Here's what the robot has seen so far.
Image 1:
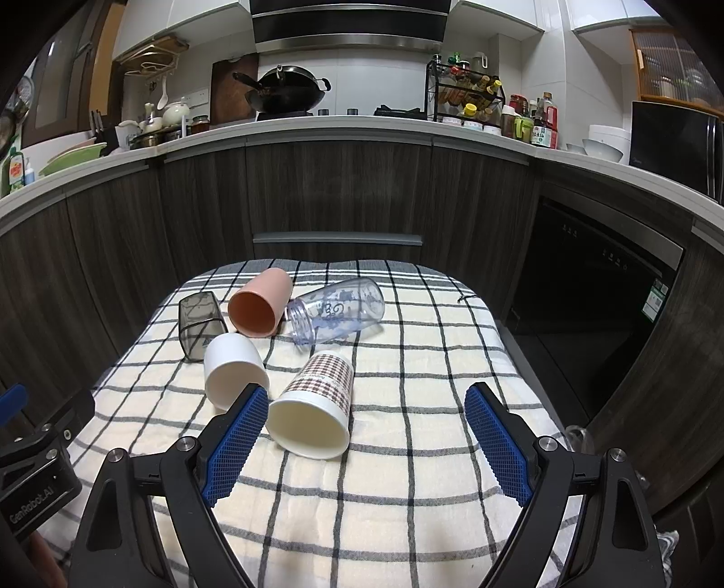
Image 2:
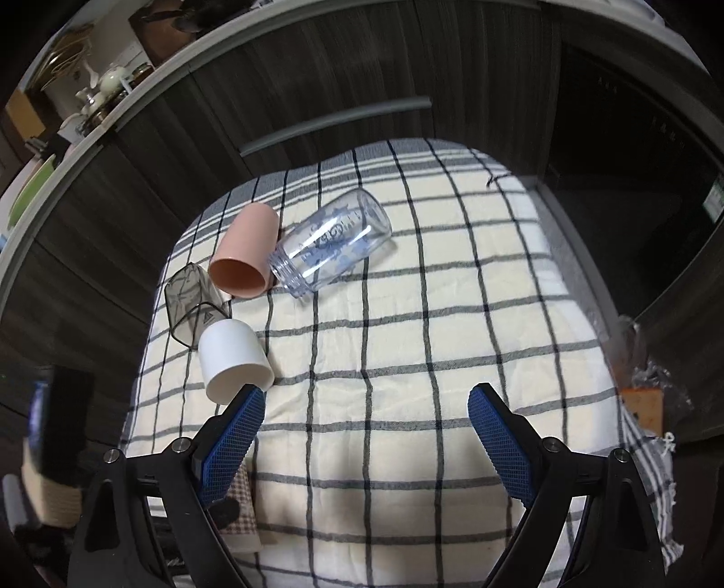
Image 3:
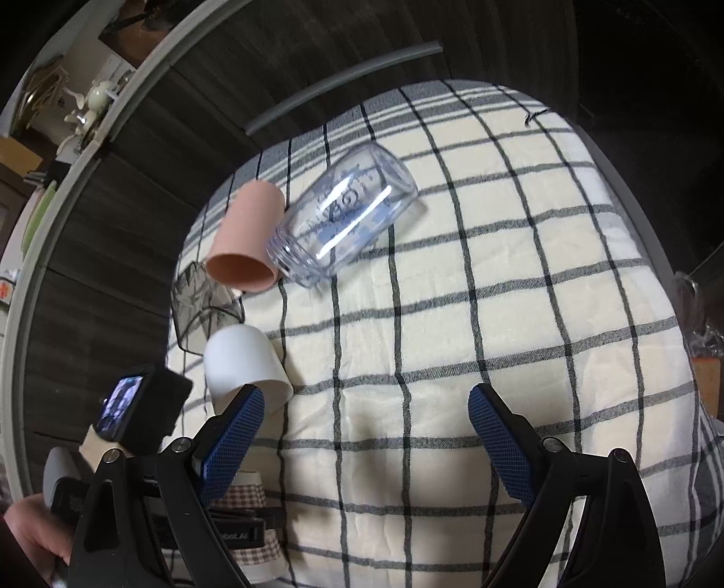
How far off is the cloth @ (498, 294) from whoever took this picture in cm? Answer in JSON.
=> {"result_cm": 18.4}
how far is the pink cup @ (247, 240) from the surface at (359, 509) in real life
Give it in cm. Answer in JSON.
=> {"result_cm": 24.3}
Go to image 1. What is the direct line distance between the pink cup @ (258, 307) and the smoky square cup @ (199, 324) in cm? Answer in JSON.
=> {"result_cm": 9.7}
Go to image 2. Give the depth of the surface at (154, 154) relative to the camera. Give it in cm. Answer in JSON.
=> {"result_cm": 60.5}
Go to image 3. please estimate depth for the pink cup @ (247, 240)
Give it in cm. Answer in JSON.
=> {"result_cm": 22.8}
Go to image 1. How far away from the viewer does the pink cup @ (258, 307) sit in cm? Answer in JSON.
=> {"result_cm": 37.8}
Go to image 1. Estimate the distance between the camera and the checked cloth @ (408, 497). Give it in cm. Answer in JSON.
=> {"result_cm": 19.7}
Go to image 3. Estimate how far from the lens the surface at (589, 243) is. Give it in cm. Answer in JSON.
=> {"result_cm": 16.0}
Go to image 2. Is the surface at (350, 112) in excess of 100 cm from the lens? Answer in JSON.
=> {"result": false}
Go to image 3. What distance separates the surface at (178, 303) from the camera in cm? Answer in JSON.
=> {"result_cm": 26.2}
